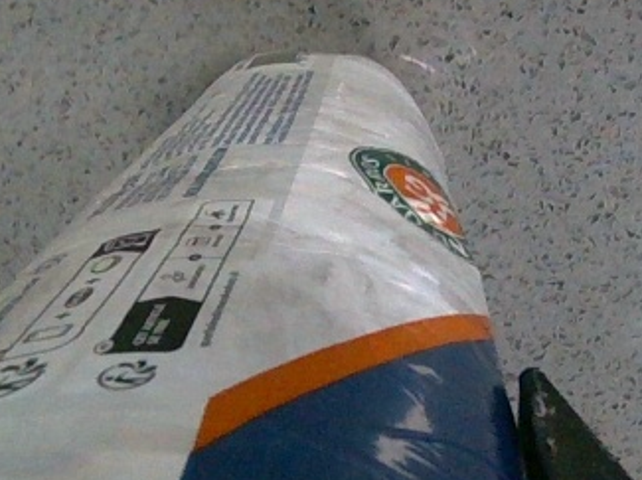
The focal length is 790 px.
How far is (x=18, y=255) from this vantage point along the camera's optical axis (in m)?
0.28

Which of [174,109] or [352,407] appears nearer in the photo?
[352,407]

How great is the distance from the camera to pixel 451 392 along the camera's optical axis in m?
0.08

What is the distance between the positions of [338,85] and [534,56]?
0.08 m

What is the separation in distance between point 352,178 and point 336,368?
0.05 m

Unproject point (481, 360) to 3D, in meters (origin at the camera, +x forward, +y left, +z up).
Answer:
(0.090, -0.019, -0.014)

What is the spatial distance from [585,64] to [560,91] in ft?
0.04

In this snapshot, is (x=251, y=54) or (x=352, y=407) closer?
(x=352, y=407)

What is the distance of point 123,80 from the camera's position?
0.815ft

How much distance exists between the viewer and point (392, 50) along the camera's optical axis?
232 millimetres

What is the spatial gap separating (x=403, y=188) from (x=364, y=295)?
4.2 centimetres

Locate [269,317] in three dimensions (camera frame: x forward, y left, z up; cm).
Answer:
(7.8, 0.5, -0.7)

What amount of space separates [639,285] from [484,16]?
0.327 feet

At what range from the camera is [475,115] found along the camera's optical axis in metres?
0.23

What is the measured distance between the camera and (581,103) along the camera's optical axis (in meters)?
0.23

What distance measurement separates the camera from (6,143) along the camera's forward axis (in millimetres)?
264

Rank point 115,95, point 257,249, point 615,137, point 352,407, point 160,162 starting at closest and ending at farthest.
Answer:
point 352,407 → point 257,249 → point 160,162 → point 615,137 → point 115,95

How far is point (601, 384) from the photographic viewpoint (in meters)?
0.26

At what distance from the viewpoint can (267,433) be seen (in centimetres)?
6.5

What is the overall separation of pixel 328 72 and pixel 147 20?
74mm

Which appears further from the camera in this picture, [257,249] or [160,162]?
[160,162]

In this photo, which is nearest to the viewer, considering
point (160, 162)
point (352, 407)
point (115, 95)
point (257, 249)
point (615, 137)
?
point (352, 407)

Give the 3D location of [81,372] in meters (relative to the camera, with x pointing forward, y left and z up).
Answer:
(0.071, 0.020, -0.011)
